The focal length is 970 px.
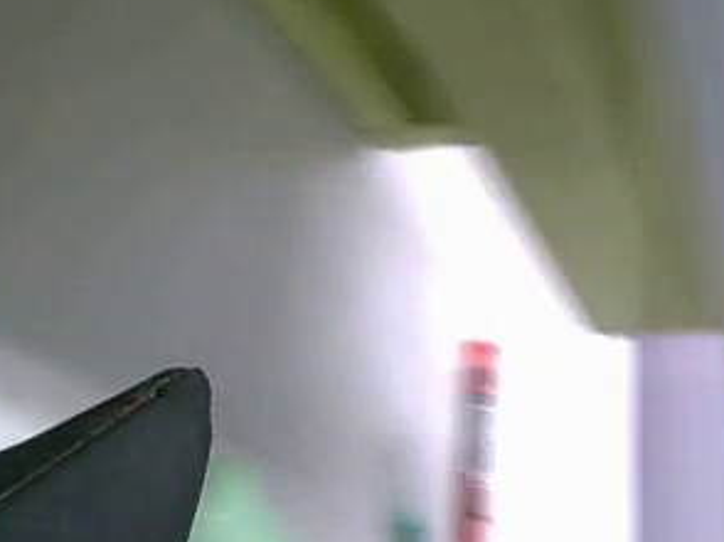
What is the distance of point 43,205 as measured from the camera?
0.201 meters

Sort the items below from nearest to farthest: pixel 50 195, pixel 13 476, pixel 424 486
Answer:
pixel 13 476, pixel 50 195, pixel 424 486

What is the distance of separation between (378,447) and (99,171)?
151mm

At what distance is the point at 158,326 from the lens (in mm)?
229

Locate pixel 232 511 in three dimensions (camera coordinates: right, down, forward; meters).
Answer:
(-0.029, 0.055, 0.226)

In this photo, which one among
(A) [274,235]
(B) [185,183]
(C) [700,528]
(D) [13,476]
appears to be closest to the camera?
(D) [13,476]

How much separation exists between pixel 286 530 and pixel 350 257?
92mm

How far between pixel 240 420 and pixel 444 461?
0.470ft

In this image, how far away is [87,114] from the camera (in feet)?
0.703

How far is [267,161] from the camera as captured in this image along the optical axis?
0.279 m

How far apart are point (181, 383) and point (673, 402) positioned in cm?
72.9

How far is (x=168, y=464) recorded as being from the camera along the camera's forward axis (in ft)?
0.451

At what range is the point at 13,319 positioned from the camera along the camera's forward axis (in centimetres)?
19.1

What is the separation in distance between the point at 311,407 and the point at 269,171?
70 mm

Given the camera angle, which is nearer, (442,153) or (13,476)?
(13,476)

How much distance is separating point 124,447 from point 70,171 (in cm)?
9.9

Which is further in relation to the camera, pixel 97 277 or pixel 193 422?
pixel 97 277

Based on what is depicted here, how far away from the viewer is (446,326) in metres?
0.393

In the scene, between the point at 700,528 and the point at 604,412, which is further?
the point at 700,528

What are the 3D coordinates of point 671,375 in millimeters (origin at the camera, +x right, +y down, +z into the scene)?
(270, 91, 816)

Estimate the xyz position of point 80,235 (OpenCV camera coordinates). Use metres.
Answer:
(-0.057, -0.007, 0.210)

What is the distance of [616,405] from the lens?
0.706 m

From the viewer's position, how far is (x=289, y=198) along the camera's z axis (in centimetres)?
28.8
